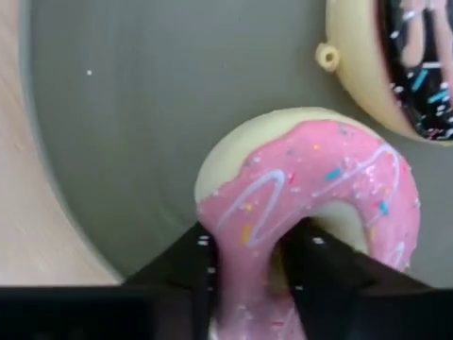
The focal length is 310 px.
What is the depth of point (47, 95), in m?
0.11
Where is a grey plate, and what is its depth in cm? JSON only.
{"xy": [198, 64], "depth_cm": 10.6}
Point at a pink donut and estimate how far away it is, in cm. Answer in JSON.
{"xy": [301, 161], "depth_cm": 7.9}
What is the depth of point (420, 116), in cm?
8.4
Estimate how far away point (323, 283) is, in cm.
7.2
